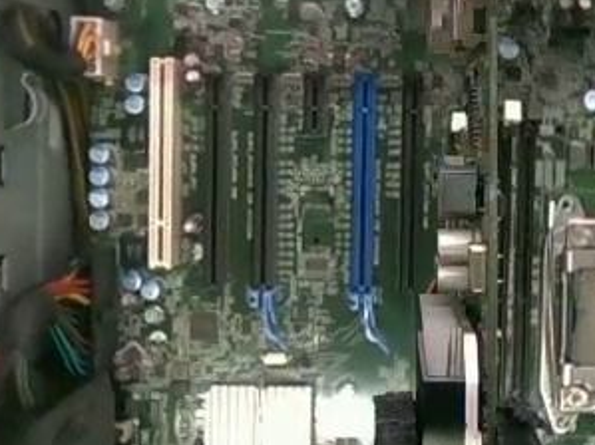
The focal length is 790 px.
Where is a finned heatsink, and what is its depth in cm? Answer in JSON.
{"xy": [261, 430], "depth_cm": 33.0}
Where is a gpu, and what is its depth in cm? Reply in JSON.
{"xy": [448, 388], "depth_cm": 13.4}
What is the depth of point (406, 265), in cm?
33.0
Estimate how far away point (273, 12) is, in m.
0.330
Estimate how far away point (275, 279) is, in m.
0.331
